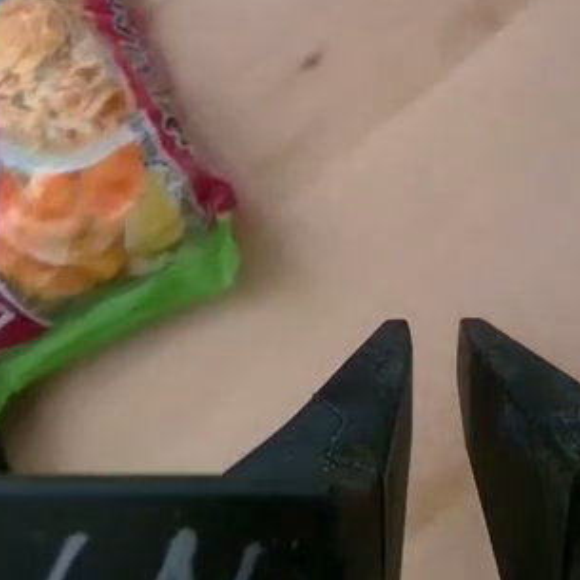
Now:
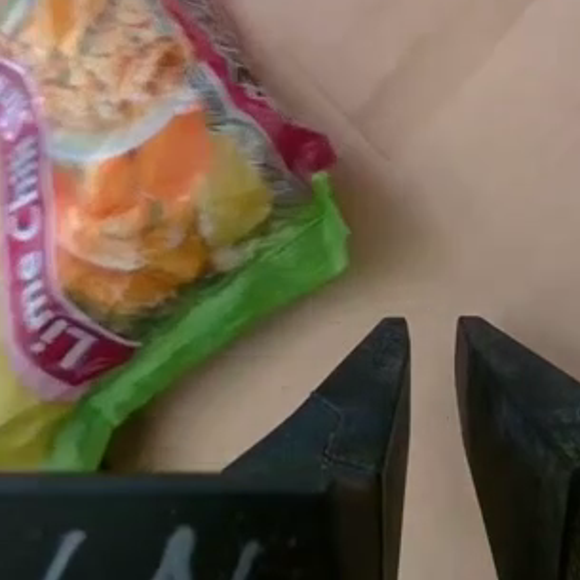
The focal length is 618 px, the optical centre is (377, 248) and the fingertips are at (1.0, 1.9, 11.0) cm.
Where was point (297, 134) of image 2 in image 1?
[211, 180]
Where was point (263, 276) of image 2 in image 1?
[167, 283]
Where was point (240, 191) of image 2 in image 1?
[160, 217]
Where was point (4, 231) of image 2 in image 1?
out of view
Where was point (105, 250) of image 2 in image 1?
[41, 246]
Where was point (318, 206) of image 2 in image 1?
[219, 237]
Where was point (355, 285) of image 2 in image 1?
[237, 299]
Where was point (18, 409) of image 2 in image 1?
out of view
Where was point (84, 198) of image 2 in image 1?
[26, 202]
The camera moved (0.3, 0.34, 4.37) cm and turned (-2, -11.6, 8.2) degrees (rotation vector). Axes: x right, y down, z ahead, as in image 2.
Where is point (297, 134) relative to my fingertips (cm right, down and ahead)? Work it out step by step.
Match in image 1: (211, 180)
Lens distortion: small
Without the rotation = (211, 180) rotated by (2, 11.6, -8.2) degrees = (330, 176)
Disparity in y = 176 - 134 = 42 px
Pixels from centre = 176 - 248 = -72 px
Depth = (focal length × move down - pixels from centre × move ahead) / disparity = (618 × 0.34 - (-72) × 4.37) / 42 = (210.12 - (-314.64)) / 42 = 524.76 / 42 = 12.5 cm
Right of the camera = (x - centre x) × depth / focal length = (297 - 377) × 12.5 / 618 = -1.6 cm
Down from the camera = (y - centre y) × depth / focal length = (134 - 248) × 12.5 / 618 = -2.3 cm
From the fingertips = (right, down, depth) - fingertips = (-1.6, -2.3, 12.5) - (1.0, 1.9, 11.0) = (-2.6, -4.2, 1.5) cm
Between the fingers? no
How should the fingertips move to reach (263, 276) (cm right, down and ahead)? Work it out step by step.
Match in image 1: (167, 283)
Lens distortion: small
Without the rotation = (167, 283) rotated by (2, 11.6, -8.2) degrees = (304, 280)
Disparity in x = 304 - 263 = 41 px
Pixels from centre = 304 - 377 = -73 px
Depth = (focal length × move right - pixels from centre × move ahead) / disparity = (618 × 0.3 - (-73) × 4.37) / 41 = (185.4 - (-319.01)) / 41 = 504.41 / 41 = 12.3 cm
Right of the camera = (x - centre x) × depth / focal length = (263 - 377) × 12.3 / 618 = -2.3 cm
Down from the camera = (y - centre y) × depth / focal length = (276 - 248) × 12.3 / 618 = 0.6 cm
From the fingertips = (right, down, depth) - fingertips = (-2.3, 0.6, 12.3) - (1.0, 1.9, 11.0) = (-3.3, -1.3, 1.3) cm
Between the fingers? no
